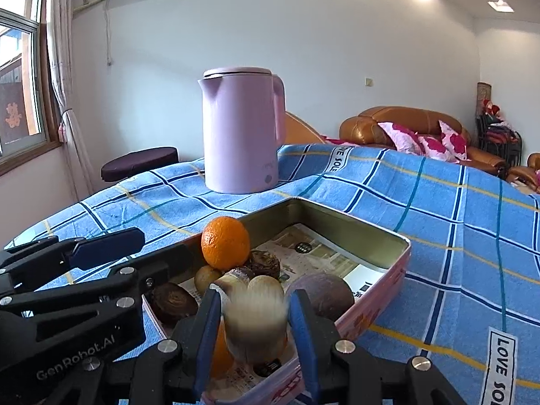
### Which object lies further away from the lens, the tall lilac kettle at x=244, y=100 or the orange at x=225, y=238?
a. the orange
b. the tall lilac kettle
b. the tall lilac kettle

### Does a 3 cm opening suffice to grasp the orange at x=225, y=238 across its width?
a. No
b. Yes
a. No

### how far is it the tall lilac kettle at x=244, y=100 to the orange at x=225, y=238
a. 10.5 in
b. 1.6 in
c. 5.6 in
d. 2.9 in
a. 10.5 in

